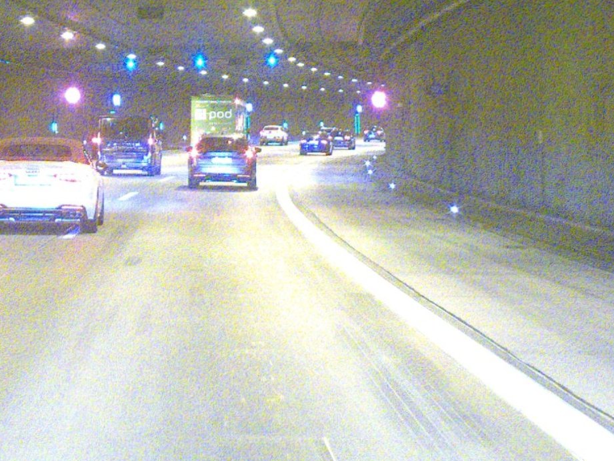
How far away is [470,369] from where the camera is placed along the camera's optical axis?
14.5m

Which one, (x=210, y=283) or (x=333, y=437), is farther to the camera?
(x=210, y=283)

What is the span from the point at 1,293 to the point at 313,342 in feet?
16.5

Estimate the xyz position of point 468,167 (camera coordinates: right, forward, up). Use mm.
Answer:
(3761, 53561, 1479)

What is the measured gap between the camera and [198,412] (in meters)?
12.3

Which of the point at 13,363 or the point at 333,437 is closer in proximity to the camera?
the point at 333,437

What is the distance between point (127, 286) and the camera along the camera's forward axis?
2201 centimetres

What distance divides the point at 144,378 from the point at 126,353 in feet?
4.91

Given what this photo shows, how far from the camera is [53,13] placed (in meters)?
67.2

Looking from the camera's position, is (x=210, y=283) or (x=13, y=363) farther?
(x=210, y=283)

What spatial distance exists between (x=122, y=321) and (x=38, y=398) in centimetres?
506

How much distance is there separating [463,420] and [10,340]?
5.08 metres

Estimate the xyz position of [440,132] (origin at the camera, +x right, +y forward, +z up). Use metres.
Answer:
(3.59, 61.63, 2.62)

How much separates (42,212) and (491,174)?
17.5 m

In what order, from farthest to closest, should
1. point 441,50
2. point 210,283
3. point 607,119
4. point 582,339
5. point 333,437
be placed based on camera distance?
1. point 441,50
2. point 607,119
3. point 210,283
4. point 582,339
5. point 333,437

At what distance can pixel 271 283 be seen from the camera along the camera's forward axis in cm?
2269

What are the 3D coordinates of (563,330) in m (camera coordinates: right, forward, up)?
(1.95, 17.65, -0.76)

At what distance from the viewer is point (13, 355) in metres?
15.2

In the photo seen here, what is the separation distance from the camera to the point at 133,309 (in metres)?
19.2

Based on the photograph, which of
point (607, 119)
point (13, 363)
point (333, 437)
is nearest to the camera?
point (333, 437)

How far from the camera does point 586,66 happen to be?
34141 millimetres

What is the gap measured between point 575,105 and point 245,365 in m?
21.3

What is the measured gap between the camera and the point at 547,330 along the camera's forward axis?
17.6 metres
